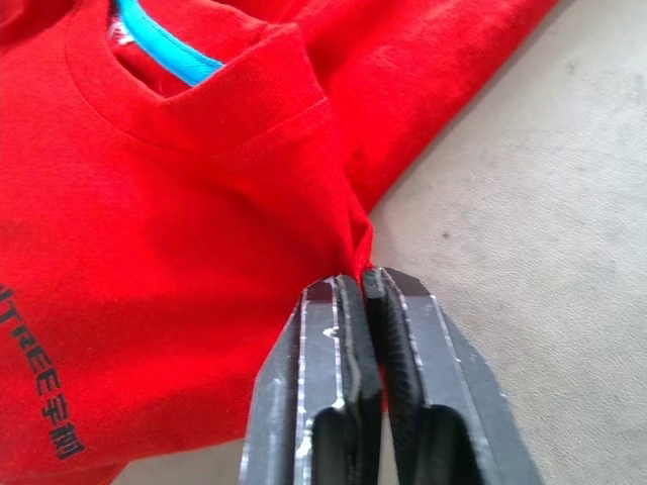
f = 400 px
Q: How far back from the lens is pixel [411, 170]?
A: 11.3 cm
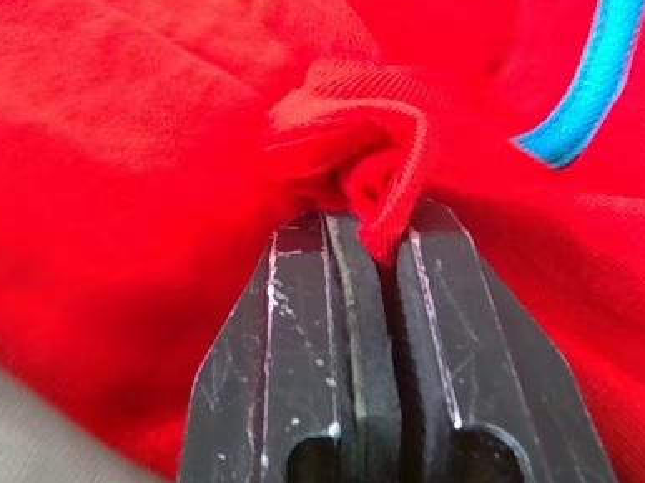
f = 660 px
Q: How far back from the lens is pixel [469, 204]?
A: 8.8 cm
